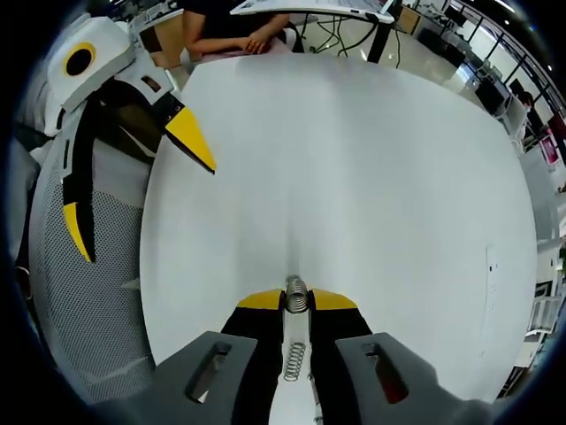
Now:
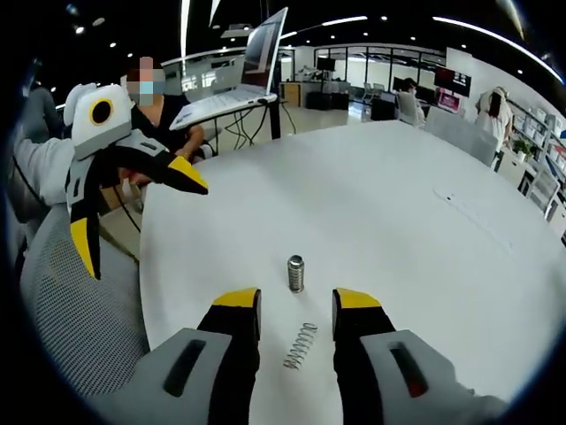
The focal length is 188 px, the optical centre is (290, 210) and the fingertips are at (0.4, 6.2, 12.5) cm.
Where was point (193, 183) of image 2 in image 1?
[194, 156]
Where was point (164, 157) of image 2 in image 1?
[165, 104]
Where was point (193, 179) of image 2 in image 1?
[194, 152]
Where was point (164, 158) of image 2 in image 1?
[165, 105]
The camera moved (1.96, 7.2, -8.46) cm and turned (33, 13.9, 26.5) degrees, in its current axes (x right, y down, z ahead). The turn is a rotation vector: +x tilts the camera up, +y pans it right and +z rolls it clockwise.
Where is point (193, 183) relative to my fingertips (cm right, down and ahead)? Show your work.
Match in image 1: (194, 156)
Lens distortion: noticeable, but triangulation still works here
With the camera's turn undone = (194, 156) rotated by (-33, -13.9, -26.5) degrees = (125, 341)
Shift in y = 341 - 183 = 158 px
Pixels from centre = 341 - 210 = 131 px
Depth = (focal length · move down - pixels from centre · move ahead) / shift = (188 · 7.2 - 131 · (-8.46)) / 158 = (1353.6 - (-1108.26)) / 158 = 2461.86 / 158 = 15.6 cm
Right of the camera ≈ -8.9 cm
Down from the camera ≈ -2.4 cm
Offset = (right, down, depth) - fingertips = (-8.9, -2.4, 15.6) - (0.4, 6.2, 12.5) = (-9.3, -8.6, 3.1) cm
Between the fingers? no
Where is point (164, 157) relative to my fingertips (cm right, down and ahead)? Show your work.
Match in image 1: (165, 104)
Lens distortion: noticeable, but triangulation still works here
With the camera's turn undone = (165, 104) rotated by (-33, -13.9, -26.5) degrees = (81, 296)
Shift in y = 296 - 157 = 139 px
Pixels from centre = 296 - 210 = 86 px
Depth = (focal length · move down - pixels from centre · move ahead) / shift = (188 · 7.2 - 86 · (-8.46)) / 139 = (1353.6 - (-727.56)) / 139 = 2081.16 / 139 = 15.0 cm
Right of the camera ≈ -12.4 cm
Down from the camera ≈ -5.2 cm
Offset = (right, down, depth) - fingertips = (-12.4, -5.2, 15.0) - (0.4, 6.2, 12.5) = (-12.8, -11.4, 2.5) cm
Between the fingers? no
